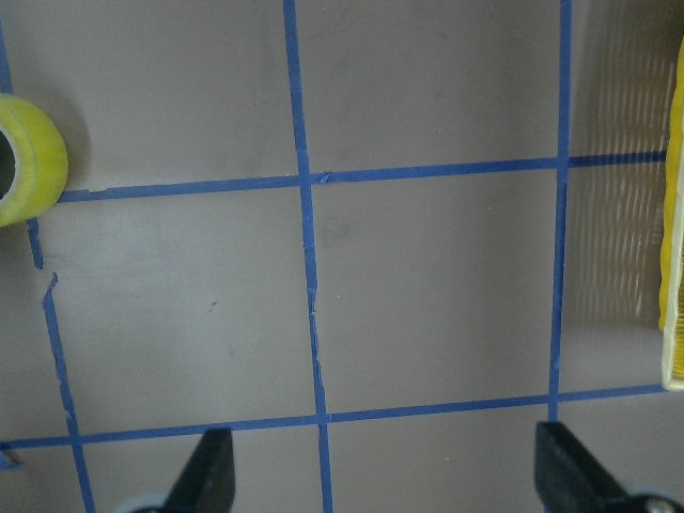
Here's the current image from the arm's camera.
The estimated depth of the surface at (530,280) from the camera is 0.482m.
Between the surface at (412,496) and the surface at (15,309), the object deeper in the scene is the surface at (412,496).
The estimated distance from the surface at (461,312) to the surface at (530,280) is 0.074m.
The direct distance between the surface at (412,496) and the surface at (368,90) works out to 0.416m.
